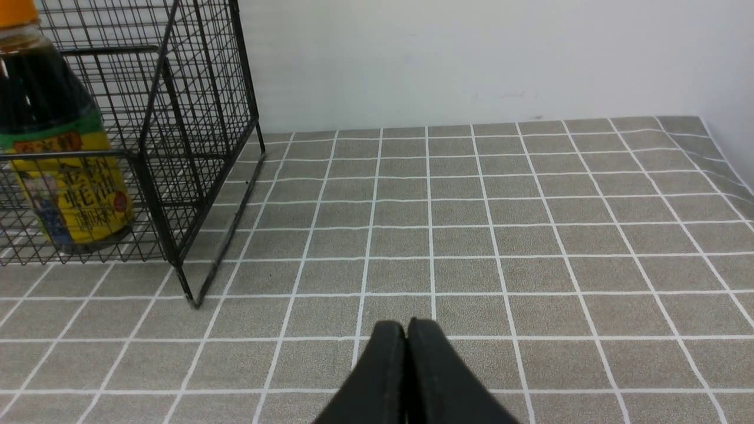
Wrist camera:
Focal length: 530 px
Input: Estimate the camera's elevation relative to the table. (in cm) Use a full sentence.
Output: The camera is 24.6 centimeters above the table.
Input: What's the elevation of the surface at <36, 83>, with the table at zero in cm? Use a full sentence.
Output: The surface at <36, 83> is 14.8 centimeters above the table.
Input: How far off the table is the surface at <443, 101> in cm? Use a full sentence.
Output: The surface at <443, 101> is 2.9 centimeters above the table.
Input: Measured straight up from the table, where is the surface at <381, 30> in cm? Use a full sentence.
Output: Relative to the table, the height of the surface at <381, 30> is 10.7 centimeters.
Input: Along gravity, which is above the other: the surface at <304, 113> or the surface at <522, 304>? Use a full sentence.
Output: The one that's higher is the surface at <304, 113>.
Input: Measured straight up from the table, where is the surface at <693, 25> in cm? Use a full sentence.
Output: Relative to the table, the height of the surface at <693, 25> is 9.8 centimeters.
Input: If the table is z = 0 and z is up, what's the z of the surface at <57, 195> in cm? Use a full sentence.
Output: The surface at <57, 195> is 7.2 centimeters above the table.
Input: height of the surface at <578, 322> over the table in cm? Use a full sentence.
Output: The surface at <578, 322> is 0.0 centimeters above the table.
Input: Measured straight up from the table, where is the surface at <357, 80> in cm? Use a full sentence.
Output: The surface at <357, 80> is 5.7 centimeters above the table.
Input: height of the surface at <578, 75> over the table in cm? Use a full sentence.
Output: Measured up from the table, the surface at <578, 75> is at 5.2 centimeters.
